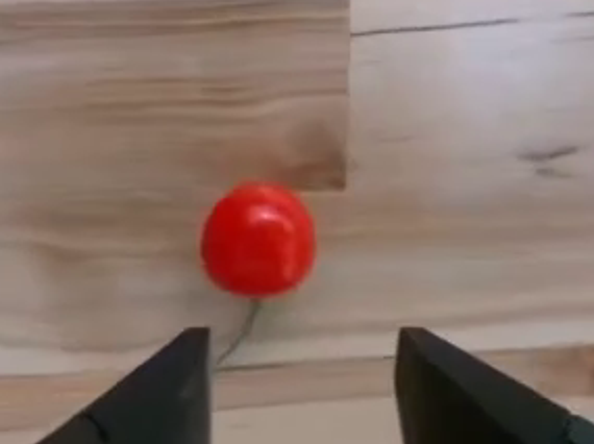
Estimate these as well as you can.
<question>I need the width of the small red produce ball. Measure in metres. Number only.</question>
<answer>0.024</answer>
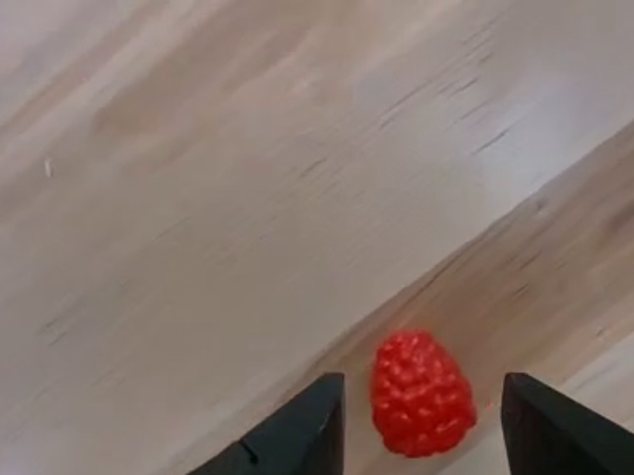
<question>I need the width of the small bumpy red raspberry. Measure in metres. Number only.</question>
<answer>0.022</answer>
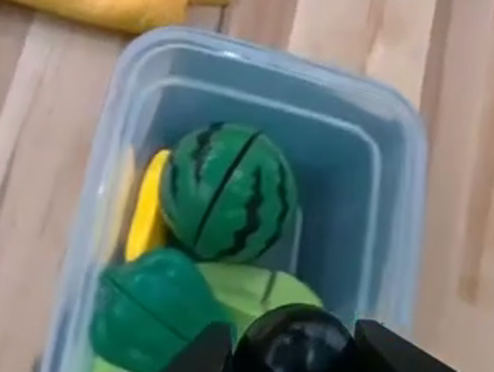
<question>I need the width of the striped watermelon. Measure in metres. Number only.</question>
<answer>0.057</answer>
